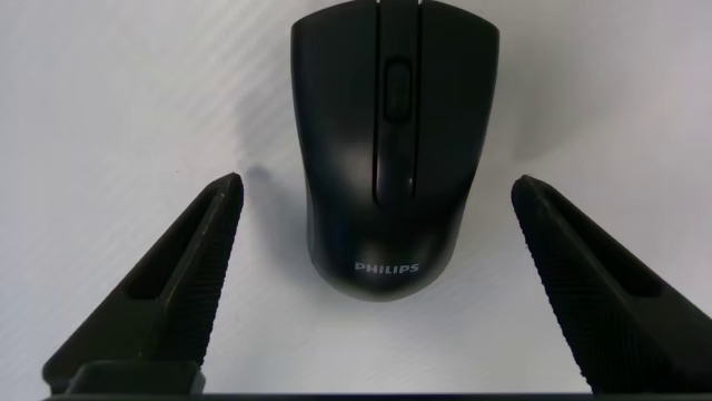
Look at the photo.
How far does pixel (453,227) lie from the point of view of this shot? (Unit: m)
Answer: 0.113
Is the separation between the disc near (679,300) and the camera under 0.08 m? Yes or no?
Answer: not in the image
